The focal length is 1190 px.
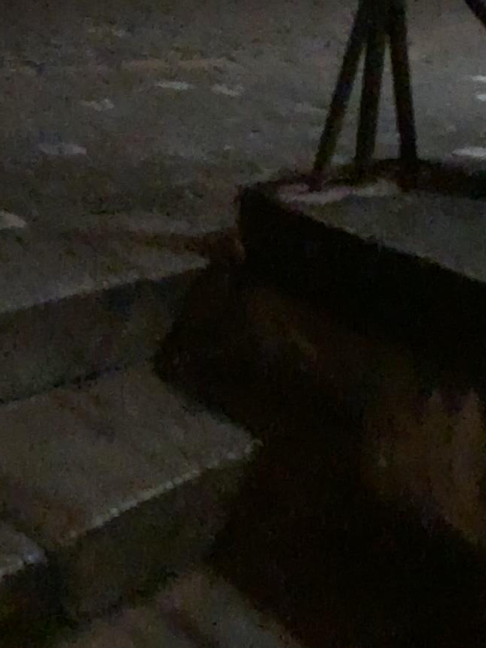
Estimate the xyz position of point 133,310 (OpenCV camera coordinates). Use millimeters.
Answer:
(-179, -23, 1963)

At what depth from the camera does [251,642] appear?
1629 mm

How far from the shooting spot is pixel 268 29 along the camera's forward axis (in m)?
4.23

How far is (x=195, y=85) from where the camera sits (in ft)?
11.0

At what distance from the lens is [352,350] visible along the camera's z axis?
197 cm

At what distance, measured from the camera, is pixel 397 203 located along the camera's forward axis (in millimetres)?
2027

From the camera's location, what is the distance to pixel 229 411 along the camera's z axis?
1937 mm

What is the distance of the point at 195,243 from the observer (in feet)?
6.90

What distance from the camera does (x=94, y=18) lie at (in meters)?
4.35

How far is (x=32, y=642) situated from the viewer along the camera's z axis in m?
1.53
